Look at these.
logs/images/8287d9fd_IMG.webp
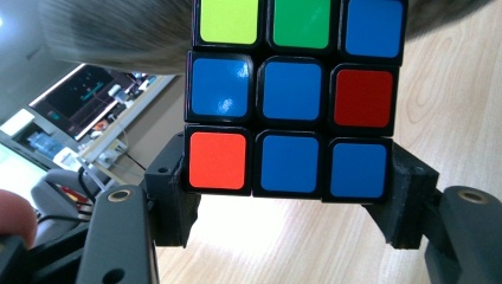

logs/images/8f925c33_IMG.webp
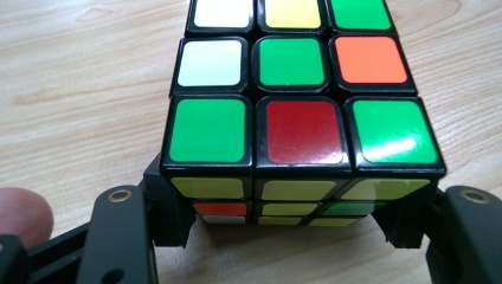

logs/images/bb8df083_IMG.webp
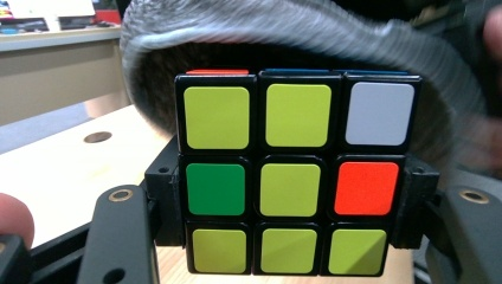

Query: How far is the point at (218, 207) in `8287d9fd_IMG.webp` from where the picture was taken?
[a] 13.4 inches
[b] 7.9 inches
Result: a
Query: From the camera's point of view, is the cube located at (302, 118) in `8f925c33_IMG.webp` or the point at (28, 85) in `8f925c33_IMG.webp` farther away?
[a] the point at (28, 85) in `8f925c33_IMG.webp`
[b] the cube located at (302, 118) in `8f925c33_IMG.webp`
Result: a
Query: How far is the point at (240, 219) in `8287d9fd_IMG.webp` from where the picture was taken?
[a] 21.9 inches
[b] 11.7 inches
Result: b
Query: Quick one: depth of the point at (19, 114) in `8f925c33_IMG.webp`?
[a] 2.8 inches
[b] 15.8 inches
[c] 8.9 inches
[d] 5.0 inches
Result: d
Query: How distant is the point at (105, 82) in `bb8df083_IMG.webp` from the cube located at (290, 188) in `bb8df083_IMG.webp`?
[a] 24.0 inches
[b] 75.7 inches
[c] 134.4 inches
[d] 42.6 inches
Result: b
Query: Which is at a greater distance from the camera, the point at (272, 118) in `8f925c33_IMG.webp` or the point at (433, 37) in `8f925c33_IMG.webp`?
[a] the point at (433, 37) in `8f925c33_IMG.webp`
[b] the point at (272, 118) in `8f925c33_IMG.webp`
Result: a
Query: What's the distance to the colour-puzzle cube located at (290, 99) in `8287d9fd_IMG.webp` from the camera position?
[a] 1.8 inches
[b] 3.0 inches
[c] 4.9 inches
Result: b
